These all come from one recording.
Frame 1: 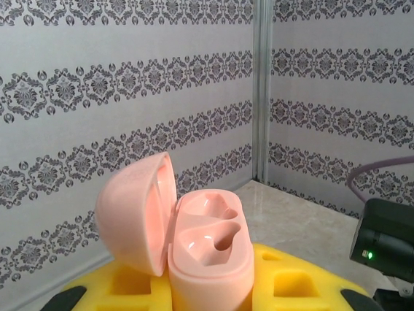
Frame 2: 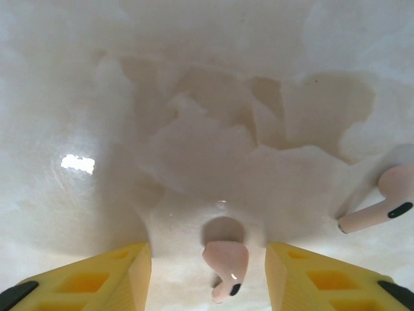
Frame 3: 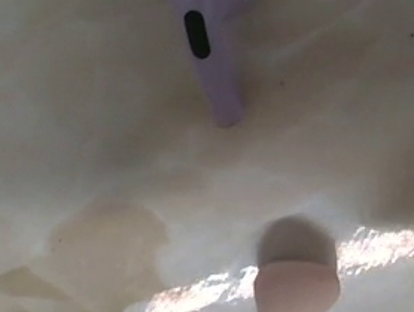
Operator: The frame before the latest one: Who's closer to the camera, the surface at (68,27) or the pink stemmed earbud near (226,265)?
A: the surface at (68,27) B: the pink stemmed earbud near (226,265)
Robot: A
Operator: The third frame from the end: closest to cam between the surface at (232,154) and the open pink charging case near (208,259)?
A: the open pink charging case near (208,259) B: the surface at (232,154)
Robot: A
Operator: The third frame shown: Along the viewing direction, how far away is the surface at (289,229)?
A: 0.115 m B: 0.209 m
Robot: A
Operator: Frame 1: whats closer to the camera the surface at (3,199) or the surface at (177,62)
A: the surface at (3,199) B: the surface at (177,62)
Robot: A
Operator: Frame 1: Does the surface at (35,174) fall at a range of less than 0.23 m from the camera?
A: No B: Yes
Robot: A
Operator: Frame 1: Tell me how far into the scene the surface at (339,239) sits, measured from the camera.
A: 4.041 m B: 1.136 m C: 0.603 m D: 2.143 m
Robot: C
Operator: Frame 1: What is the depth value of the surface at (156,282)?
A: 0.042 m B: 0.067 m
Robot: B
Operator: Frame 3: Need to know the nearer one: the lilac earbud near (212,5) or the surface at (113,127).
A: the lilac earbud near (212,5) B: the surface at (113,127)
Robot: A
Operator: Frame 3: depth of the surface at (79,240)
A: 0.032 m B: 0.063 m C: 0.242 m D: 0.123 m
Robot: D
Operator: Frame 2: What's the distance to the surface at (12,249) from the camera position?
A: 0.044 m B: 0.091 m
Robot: B
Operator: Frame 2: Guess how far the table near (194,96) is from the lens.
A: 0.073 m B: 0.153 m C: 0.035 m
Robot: A
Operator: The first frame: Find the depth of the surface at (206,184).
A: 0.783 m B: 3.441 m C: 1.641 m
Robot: A
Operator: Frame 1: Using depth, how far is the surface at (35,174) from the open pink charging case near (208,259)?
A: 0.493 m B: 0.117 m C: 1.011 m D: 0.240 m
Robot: A
